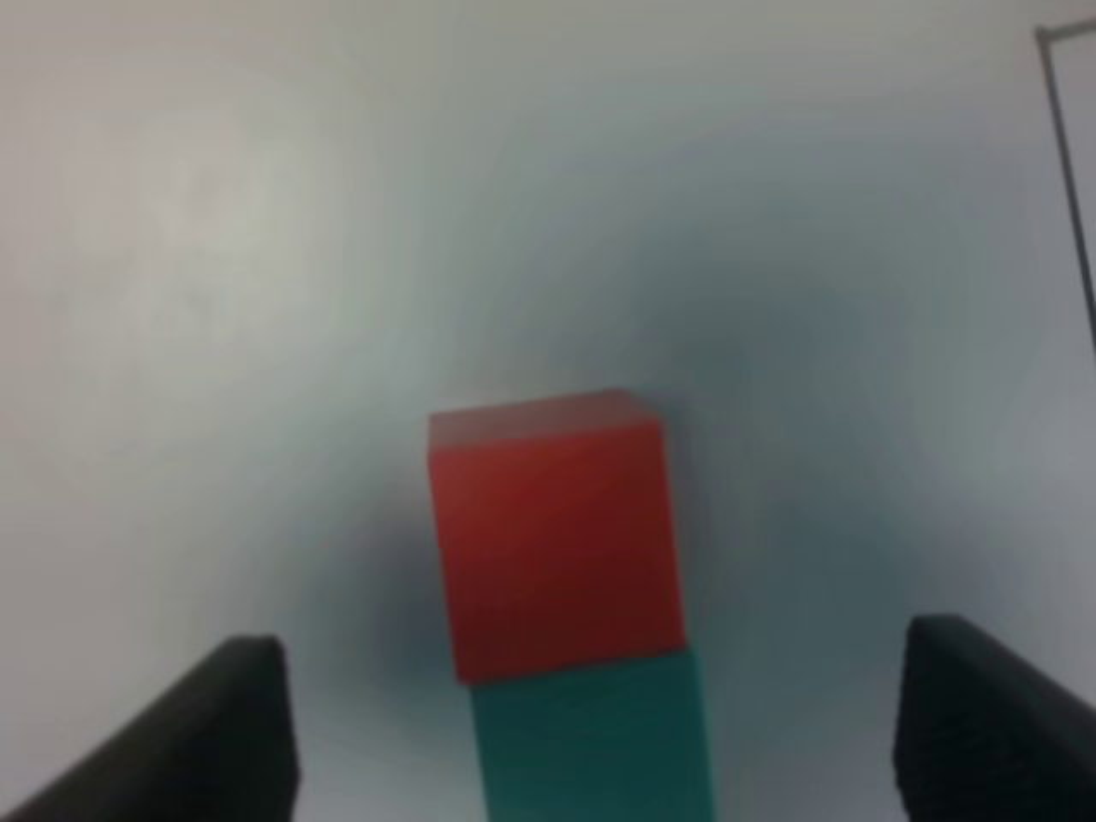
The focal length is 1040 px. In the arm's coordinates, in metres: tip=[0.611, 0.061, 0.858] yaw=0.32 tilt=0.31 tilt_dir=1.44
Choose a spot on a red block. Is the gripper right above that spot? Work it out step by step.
Red block: at (552, 531)
Spot straight below the gripper: (504, 543)
Gap right in the image ≈ 0.008 m
Gap up in the image ≈ 0.002 m
Image right, in the arm's axes = (cos(yaw), sin(yaw)) = (cos(0.32), sin(0.32)) = (0.949, 0.315)
Image up, in the arm's axes = (-sin(yaw), cos(yaw)) = (-0.315, 0.949)
Move = gap right * image right + gap up * image up = 0.008 * (0.949, 0.315) + 0.002 * (-0.315, 0.949) = (0.007, 0.004) m
New position = tip + move = (0.611, 0.061) + (0.007, 0.004) = (0.618, 0.065) m
Distance to move = sqrt(0.007^2 + 0.004^2) = 0.008 m
Lined up (within 0.02 m)? 0.008 < 0.02, so yes
